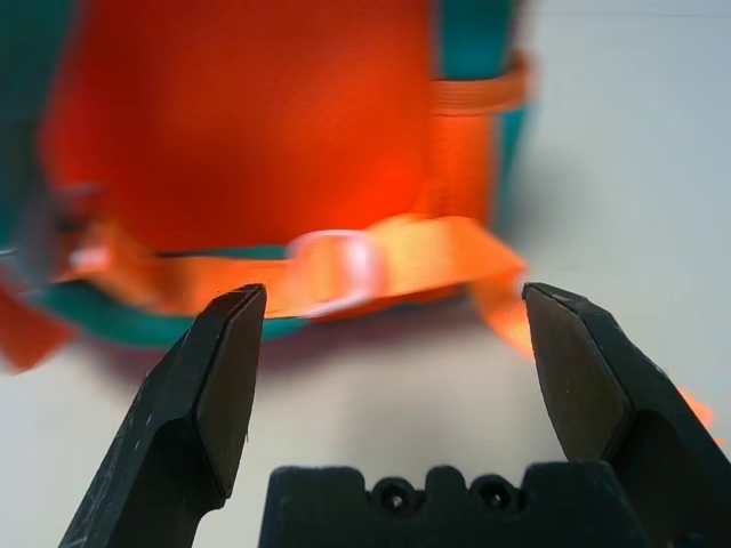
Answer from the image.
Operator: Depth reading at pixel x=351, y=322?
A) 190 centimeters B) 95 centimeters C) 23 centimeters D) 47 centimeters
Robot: C)
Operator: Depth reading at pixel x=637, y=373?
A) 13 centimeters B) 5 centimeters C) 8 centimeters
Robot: C)
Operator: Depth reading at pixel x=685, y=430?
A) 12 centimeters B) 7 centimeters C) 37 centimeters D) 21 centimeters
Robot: B)
